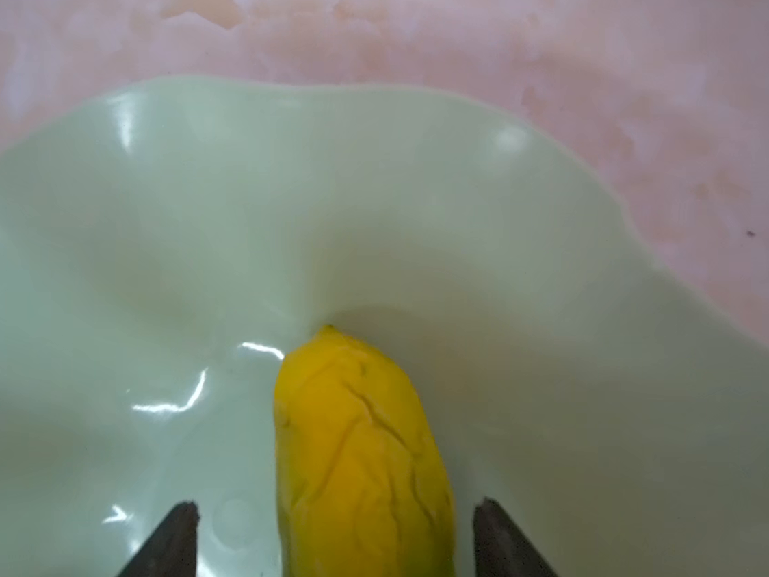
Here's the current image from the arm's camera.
Input: Work out how much the end effector should move sideways and vertically to point at the mint-green fruit bowl located at [31, 389]. Report lengths in m. Reply in plain English.
Output: Shift 0.077 meters left and 0.006 meters up.
Input: how far forward along the gripper's axis is the mint-green fruit bowl located at [31, 389] relative to the finger tips
Report lengths in m. Reply in plain English.
Output: About 0.033 meters along the axis.
